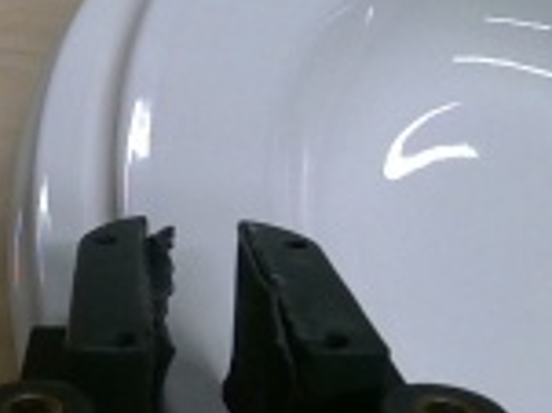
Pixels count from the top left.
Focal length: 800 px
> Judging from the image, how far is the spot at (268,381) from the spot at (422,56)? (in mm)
126
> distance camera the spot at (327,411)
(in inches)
3.0
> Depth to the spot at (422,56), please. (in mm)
193
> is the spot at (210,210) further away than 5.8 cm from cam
yes
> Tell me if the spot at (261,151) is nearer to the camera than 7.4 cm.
no
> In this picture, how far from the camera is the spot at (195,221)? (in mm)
121
